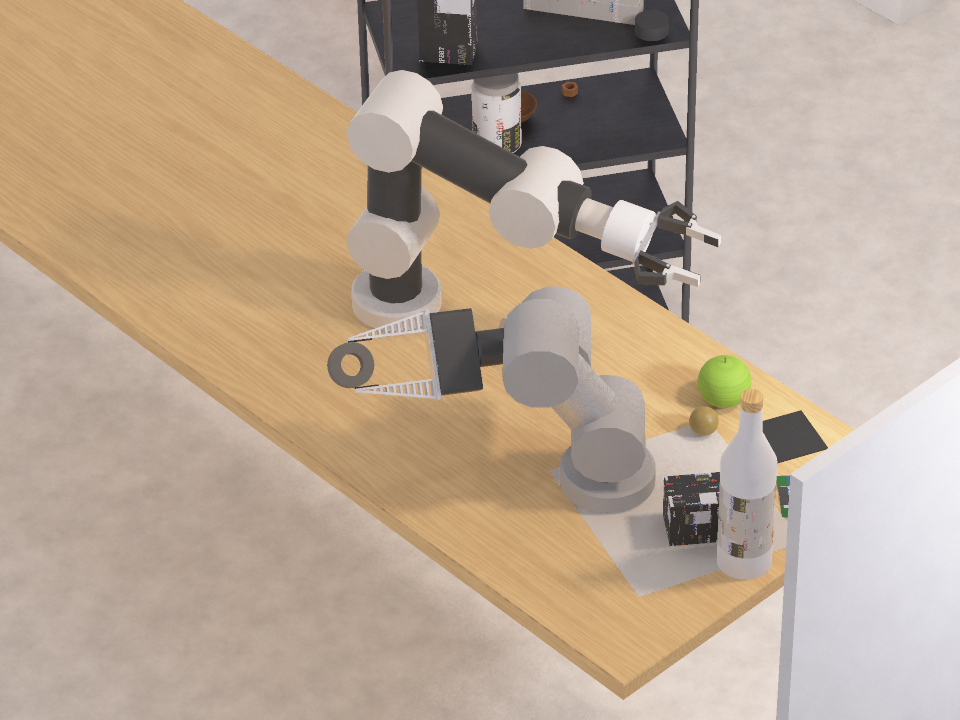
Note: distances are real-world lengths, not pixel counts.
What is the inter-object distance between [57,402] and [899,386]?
1499mm

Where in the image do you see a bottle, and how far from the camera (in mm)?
[747, 496], 4554 mm

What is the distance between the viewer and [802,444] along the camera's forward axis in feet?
15.943

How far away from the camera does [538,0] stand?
5.722m

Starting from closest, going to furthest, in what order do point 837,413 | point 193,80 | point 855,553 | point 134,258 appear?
1. point 855,553
2. point 134,258
3. point 193,80
4. point 837,413

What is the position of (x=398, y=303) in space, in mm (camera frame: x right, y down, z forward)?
(-122, -84, 5067)

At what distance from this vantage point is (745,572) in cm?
464.5

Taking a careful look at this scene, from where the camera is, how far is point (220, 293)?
514.7cm

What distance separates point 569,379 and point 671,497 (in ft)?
0.738

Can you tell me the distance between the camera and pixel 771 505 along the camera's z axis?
4.586 metres

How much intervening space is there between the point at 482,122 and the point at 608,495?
118.6 cm

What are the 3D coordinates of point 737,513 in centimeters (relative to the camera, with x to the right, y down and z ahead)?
(34.8, 20.7, 457.8)

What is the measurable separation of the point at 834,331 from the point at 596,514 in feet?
4.906

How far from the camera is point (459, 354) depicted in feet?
15.442

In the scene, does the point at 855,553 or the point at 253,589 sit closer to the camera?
the point at 855,553

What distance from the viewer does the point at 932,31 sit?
6.864 m

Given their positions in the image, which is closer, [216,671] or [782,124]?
[216,671]

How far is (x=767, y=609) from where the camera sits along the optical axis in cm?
560.7

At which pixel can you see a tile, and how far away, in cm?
(792, 436), 487.3 cm
